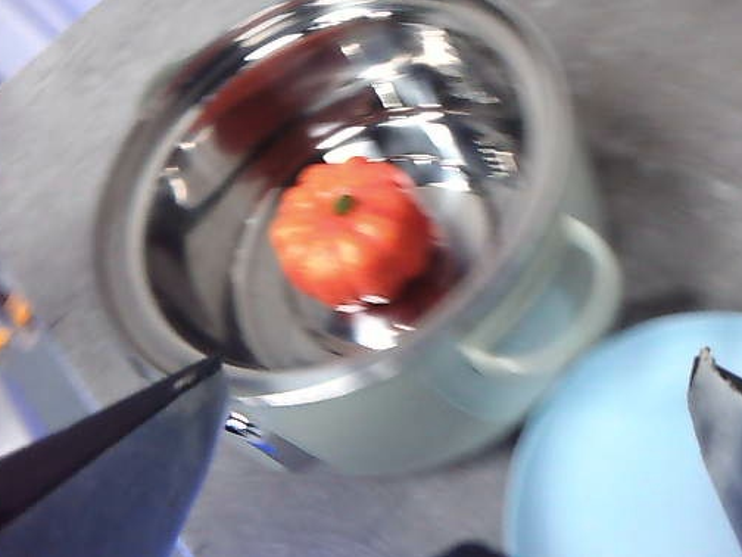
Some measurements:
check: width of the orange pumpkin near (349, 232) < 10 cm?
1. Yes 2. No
1
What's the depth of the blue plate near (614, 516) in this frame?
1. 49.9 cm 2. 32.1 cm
2
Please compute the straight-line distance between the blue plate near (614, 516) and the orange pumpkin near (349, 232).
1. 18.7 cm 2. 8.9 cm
1
